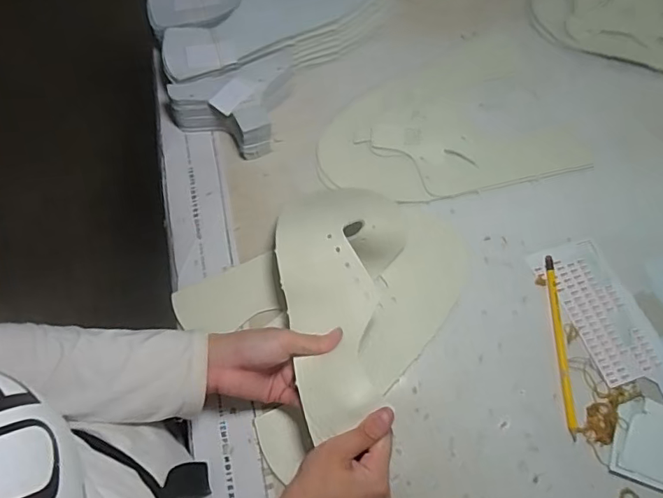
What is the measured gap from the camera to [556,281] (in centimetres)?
52.5

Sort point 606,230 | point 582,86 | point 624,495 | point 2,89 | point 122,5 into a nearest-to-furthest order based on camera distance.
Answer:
point 624,495 < point 606,230 < point 582,86 < point 122,5 < point 2,89

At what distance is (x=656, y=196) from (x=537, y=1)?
298mm

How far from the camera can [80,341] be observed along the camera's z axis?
15.68 inches

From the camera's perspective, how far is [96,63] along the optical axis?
1.89 m

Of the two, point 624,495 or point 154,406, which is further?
point 624,495

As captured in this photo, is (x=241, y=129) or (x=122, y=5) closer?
(x=241, y=129)

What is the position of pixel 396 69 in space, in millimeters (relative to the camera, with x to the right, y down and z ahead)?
(79, -216, 622)

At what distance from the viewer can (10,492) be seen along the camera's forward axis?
19.4cm

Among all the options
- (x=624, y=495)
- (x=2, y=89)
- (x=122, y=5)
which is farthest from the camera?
(x=2, y=89)

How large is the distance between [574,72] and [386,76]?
9.05 inches

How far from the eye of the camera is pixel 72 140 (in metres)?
1.99

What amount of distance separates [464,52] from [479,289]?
30.8 cm

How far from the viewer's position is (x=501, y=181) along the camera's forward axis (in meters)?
0.57

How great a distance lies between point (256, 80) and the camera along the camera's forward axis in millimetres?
562

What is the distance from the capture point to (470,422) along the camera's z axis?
0.47 m

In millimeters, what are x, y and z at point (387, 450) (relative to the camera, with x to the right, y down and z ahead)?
(43, 156, 391)

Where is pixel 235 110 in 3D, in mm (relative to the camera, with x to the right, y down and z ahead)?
(-102, -146, 539)

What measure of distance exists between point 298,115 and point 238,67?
84 millimetres

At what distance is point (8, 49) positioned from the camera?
1.93 m

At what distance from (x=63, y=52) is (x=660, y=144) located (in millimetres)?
2016

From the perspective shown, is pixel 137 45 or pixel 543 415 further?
pixel 137 45

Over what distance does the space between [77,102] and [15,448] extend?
206.2 centimetres
